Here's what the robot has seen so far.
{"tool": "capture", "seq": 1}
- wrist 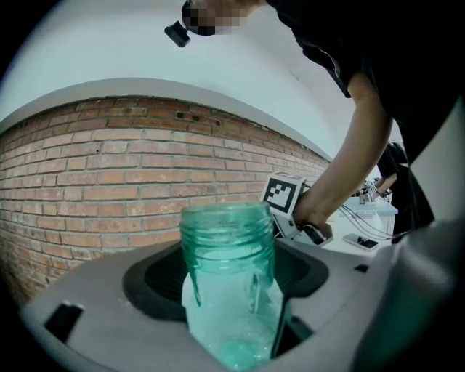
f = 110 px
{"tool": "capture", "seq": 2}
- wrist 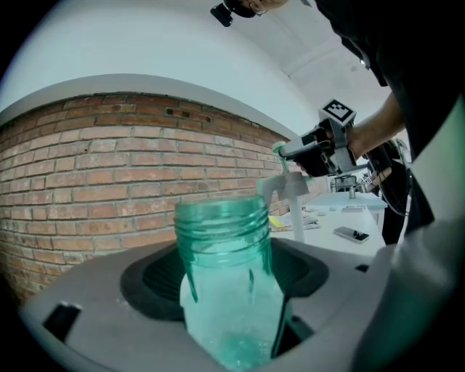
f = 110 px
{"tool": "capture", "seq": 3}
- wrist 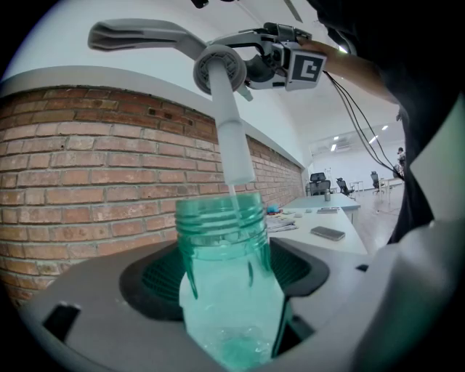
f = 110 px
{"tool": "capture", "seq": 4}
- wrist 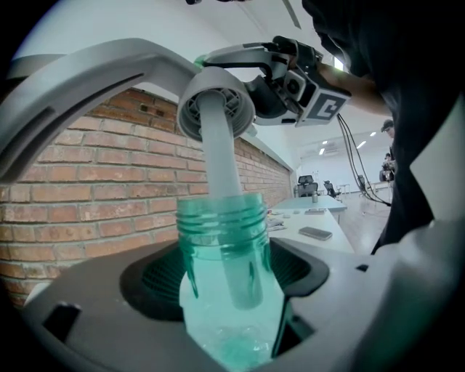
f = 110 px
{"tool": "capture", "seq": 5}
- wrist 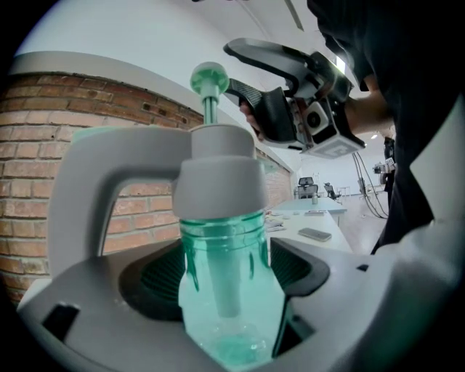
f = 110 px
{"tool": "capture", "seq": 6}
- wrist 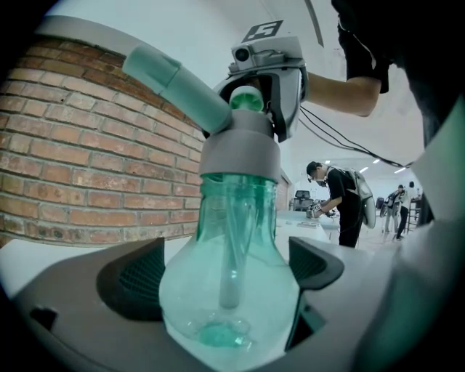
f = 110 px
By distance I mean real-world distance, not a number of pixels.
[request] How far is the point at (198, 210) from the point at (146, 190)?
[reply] 25.6 cm.
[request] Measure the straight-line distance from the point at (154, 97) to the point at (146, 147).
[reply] 22.9 cm.
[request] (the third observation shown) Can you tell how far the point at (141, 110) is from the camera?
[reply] 33.0 cm.
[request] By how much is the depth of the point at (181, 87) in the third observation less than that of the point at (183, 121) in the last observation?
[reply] 12.2 cm.
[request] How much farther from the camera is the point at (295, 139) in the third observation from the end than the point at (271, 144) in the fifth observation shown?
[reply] 239.2 cm.
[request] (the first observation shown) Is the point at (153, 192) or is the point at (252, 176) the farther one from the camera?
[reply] The point at (252, 176).
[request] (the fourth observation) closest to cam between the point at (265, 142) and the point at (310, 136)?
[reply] The point at (265, 142).
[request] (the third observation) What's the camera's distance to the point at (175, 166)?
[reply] 43.0 cm.
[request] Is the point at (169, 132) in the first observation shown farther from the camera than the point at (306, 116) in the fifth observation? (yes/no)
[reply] Yes.
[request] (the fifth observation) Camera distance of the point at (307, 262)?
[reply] 4.7 cm.
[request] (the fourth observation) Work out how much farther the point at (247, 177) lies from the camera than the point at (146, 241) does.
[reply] 60.2 cm.
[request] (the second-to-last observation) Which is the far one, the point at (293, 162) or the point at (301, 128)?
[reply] The point at (293, 162).
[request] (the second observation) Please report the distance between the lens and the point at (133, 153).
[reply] 32.0 cm.
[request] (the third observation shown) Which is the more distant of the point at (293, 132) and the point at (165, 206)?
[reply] The point at (293, 132).
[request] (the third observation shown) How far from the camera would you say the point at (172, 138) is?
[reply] 43.4 cm.
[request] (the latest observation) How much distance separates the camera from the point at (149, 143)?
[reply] 34.1 cm.
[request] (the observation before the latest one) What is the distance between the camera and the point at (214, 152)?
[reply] 6.5 cm.
